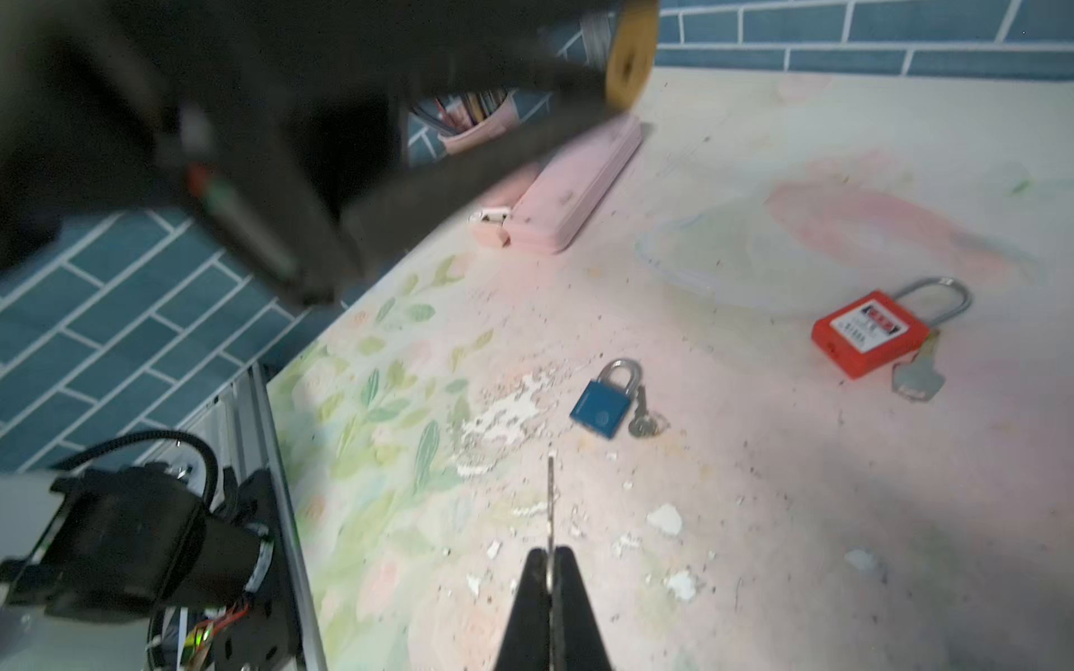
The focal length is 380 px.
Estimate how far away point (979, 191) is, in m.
0.28
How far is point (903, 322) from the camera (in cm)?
23.6
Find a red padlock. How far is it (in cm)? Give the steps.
Position in the image: (870, 331)
Edges: (827, 354), (964, 285)
Size in pixels = √((964 - 827)² + (354 - 285)²) = 153 px
Actual size ≈ 10.2 cm
Distance from the camera = focal length × actual size / size in pixels = 380 × 10.2 / 153 = 25.3 cm
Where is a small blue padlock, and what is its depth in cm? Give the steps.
Position in the image: (602, 406)
Edges: (589, 382), (630, 405)
Size in pixels = √((630 - 589)² + (405 - 382)²) = 47 px
Actual size ≈ 3.6 cm
Distance from the camera = focal length × actual size / size in pixels = 380 × 3.6 / 47 = 29.1 cm
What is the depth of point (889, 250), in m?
0.28
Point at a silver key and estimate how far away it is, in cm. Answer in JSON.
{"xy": [643, 427], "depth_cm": 28.6}
